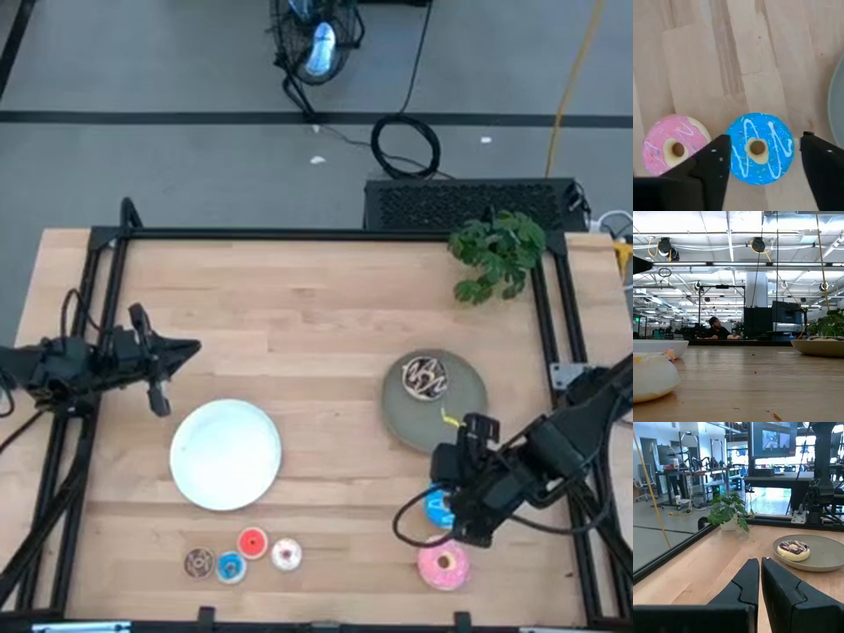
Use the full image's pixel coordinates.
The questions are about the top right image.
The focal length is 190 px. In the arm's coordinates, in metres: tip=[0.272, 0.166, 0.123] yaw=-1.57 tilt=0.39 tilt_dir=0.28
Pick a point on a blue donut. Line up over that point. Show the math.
Blue donut: at (760, 149)
Going straight down, the gripper lands at: (767, 124)
Gap right in the image ≈ -0.008 m
Gap up in the image ≈ -0.029 m
Image right, in the arm's axes = (cos(yaw), sin(yaw)) = (cos(-1.57), sin(-1.57)) = (0.001, -1.000)
Image up, in the arm's axes = (-sin(yaw), cos(yaw)) = (1.000, 0.001)
Move = gap right × image right + gap up × image up = -0.008 × (0.001, -1.000) + (-0.029) × (1.000, 0.001) = (-0.029, 0.008) m
Target = tip + move = (0.272, 0.166) + (-0.029, 0.008) = (0.243, 0.174) m
Length of the move = √((-0.029)² + 0.008²) = 0.030 m
Lined up before moving (within 0.02 m)? 0.030 ≥ 0.02, so no
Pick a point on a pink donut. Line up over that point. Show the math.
Pink donut: at (675, 148)
Going straight down, the gripper lands at: (767, 124)
Gap right in the image ≈ -0.109 m
Gap up in the image ≈ -0.031 m
Image right, in the arm's axes = (cos(yaw), sin(yaw)) = (cos(-1.57), sin(-1.57)) = (0.001, -1.000)
Image up, in the arm's axes = (-sin(yaw), cos(yaw)) = (1.000, 0.001)
Move = gap right × image right + gap up × image up = -0.109 × (0.001, -1.000) + (-0.031) × (1.000, 0.001) = (-0.031, 0.109) m
Target = tip + move = (0.272, 0.166) + (-0.031, 0.109) = (0.241, 0.275) m
Length of the move = √((-0.031)² + 0.109²) = 0.113 m
Lined up before moving (within 0.02 m)? 0.113 ≥ 0.02, so no
